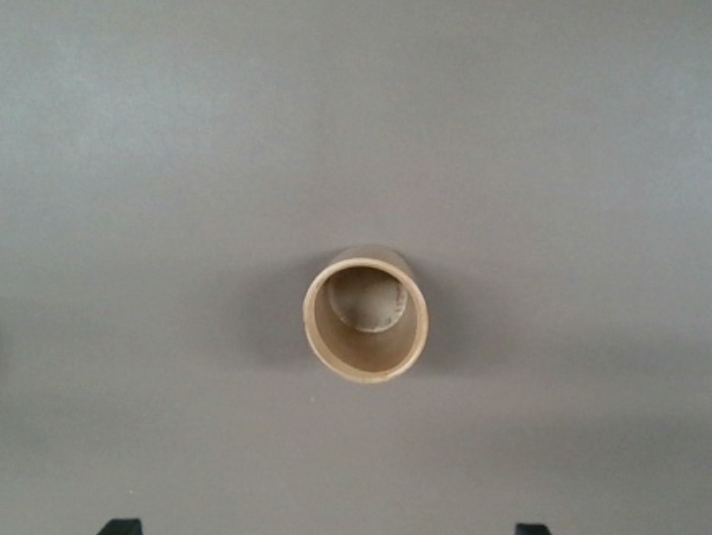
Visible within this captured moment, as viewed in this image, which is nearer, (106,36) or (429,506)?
(106,36)

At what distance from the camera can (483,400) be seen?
531mm

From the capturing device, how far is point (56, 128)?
519 millimetres

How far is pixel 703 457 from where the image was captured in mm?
529

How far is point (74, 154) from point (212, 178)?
0.373 ft

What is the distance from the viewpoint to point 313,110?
50.8 cm

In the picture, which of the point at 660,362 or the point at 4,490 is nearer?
the point at 660,362

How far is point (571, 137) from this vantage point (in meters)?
0.501

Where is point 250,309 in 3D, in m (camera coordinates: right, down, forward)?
(-0.088, 0.035, 0.530)

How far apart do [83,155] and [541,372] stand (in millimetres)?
417

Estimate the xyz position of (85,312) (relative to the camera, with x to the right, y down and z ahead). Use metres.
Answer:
(-0.228, 0.038, 0.537)

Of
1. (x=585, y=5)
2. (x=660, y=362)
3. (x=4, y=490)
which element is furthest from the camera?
(x=4, y=490)

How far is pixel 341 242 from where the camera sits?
52.0 cm

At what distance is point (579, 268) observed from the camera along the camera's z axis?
1.685 feet

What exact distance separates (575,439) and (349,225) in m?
0.268

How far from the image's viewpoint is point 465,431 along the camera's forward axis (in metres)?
0.535

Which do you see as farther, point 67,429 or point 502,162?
point 67,429

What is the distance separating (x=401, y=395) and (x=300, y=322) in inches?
4.19

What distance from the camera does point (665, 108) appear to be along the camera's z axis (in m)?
0.495

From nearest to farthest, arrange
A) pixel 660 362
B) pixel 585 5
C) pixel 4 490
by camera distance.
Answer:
pixel 585 5, pixel 660 362, pixel 4 490

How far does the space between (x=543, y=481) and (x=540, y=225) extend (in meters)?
0.224

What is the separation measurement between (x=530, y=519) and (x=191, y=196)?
0.403 meters

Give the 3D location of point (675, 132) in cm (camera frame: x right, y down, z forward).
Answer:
(25.4, -10.7, 49.7)
